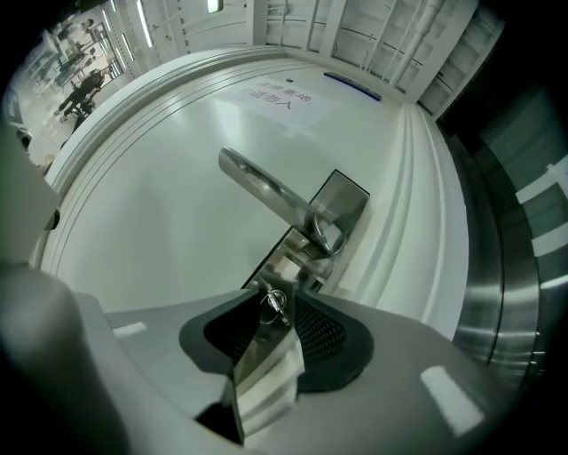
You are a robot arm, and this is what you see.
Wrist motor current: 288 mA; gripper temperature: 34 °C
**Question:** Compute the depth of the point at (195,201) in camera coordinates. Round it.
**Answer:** 17 centimetres

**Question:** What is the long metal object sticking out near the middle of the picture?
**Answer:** A door handle

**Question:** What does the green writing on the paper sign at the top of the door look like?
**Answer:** The writing on the sign is not green; it is pinkish-purple and looks like Chinese characters.

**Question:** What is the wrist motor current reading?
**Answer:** 288 mA

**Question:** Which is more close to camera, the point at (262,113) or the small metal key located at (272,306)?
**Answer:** The small metal key located at (272,306)

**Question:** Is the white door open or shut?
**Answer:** The white door looks shut.

